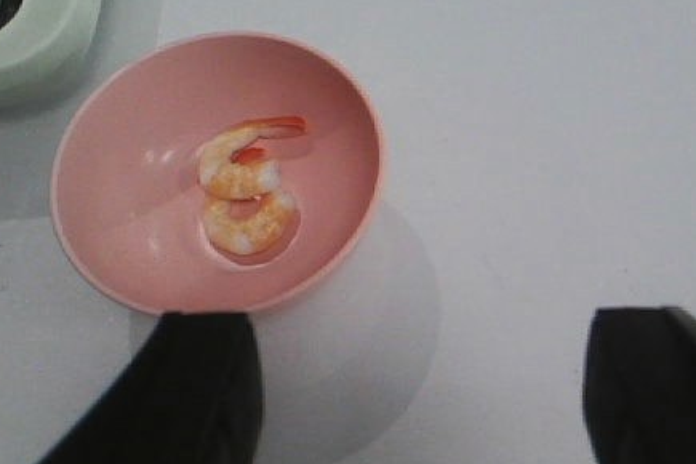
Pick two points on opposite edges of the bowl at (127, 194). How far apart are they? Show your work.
Physical size ≈ 13.2 cm
Edges: (52, 175), (382, 169)
Apparent size = √((382 - 52)² + (175 - 169)²) = 330 px
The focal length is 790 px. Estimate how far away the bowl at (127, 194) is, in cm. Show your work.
Depth = focal length × physical size / apparent size = 790 × 13.2 / 330 = 31.6 cm
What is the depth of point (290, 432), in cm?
32.7
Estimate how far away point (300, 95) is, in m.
0.368
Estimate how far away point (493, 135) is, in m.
0.396
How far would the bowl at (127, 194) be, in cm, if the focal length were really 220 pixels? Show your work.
Depth = focal length × physical size / apparent size = 220 × 13.2 / 330 = 8.8 cm
